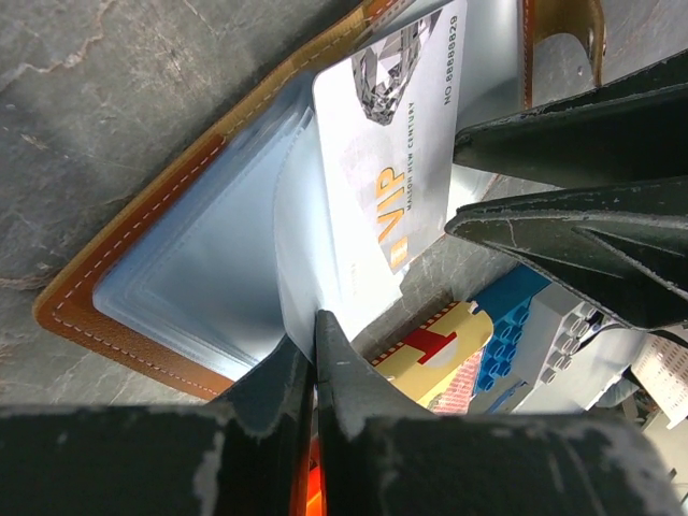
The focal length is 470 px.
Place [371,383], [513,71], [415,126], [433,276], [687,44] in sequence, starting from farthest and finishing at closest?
[687,44] → [433,276] → [513,71] → [415,126] → [371,383]

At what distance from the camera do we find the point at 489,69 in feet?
0.505

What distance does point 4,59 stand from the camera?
0.074m

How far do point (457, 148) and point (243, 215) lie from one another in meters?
0.079

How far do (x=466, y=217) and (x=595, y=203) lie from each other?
3.4 centimetres

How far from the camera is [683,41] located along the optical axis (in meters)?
0.253

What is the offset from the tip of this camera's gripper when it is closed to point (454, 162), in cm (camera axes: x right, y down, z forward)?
(4.9, -5.2, 1.5)

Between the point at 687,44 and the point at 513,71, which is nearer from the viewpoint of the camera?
the point at 513,71

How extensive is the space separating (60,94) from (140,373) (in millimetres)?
79

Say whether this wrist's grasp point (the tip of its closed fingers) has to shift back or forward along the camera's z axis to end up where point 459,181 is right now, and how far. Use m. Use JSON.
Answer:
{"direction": "forward", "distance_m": 0.030}

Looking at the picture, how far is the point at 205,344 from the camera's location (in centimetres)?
13.2

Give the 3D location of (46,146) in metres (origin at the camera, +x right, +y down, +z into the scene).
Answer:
(-0.057, -0.021, 0.085)

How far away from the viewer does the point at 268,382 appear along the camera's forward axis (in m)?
0.086

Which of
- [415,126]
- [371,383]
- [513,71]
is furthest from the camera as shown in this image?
[513,71]

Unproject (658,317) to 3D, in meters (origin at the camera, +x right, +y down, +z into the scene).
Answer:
(0.103, 0.020, 0.158)

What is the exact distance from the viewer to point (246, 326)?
0.138m

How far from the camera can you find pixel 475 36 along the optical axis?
0.461 feet

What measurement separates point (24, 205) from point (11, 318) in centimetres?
2.7

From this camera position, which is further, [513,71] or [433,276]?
[433,276]

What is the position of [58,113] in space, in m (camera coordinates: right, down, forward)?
(-0.053, -0.027, 0.083)

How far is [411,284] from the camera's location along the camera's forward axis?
203mm

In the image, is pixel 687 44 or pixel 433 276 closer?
pixel 433 276

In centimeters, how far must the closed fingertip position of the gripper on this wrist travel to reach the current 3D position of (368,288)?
2.6

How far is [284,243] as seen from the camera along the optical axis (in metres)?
0.128

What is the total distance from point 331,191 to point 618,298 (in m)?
0.107

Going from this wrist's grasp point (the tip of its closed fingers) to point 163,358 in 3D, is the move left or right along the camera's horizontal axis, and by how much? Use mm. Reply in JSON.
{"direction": "left", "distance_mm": 40}
